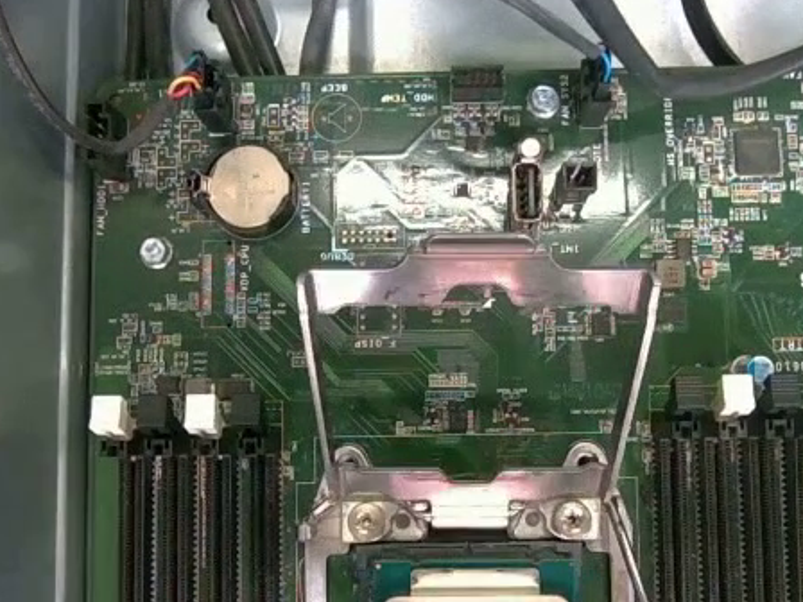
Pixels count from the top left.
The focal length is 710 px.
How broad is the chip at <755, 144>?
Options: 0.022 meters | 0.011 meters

0.011 meters

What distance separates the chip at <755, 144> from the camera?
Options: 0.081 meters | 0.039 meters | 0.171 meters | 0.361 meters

0.171 meters

